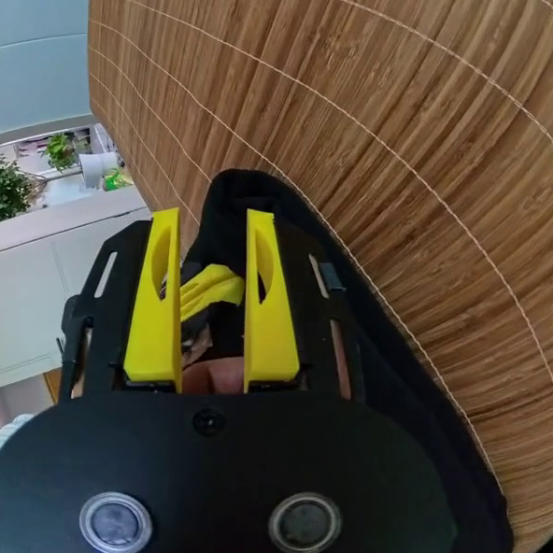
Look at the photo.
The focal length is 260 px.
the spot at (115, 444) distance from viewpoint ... 4.2 centimeters
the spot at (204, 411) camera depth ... 5.2 centimeters
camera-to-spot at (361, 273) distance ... 17.3 centimeters
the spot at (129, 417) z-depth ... 4.7 centimeters
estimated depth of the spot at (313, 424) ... 5.4 centimeters
